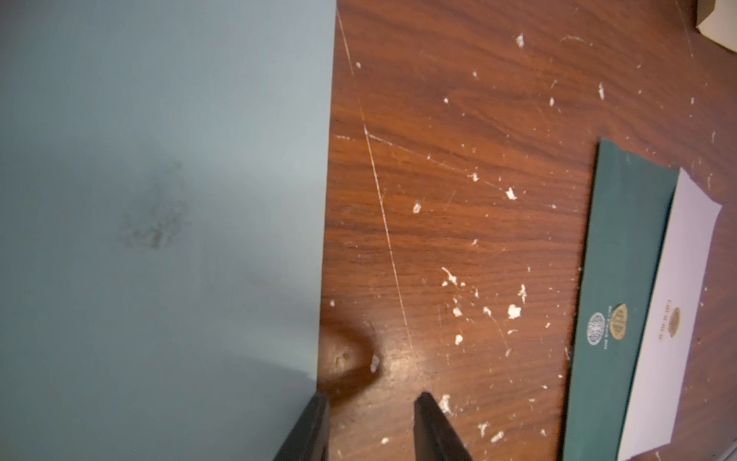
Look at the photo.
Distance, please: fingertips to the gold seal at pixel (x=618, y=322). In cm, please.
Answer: 19.6 centimeters
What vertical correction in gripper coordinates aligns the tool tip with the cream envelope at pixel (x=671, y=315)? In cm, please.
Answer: Down 5.5 centimeters
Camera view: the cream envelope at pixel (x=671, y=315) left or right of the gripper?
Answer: Right
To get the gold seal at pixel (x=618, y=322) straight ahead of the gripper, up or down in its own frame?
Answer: Down
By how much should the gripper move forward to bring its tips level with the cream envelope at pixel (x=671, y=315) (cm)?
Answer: 10.8 centimeters
